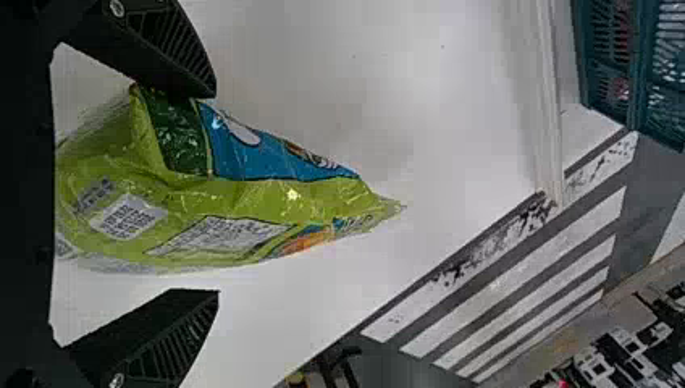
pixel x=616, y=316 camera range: 209.1 in
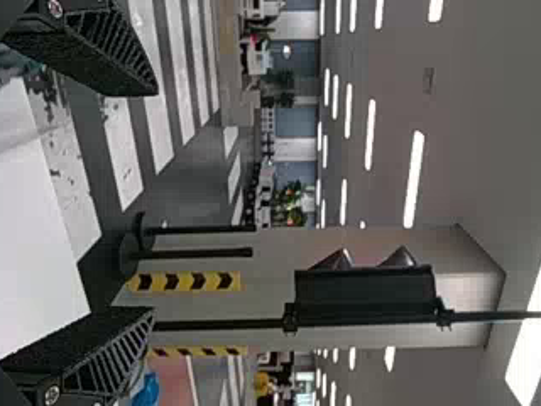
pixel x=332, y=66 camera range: 427.4 in
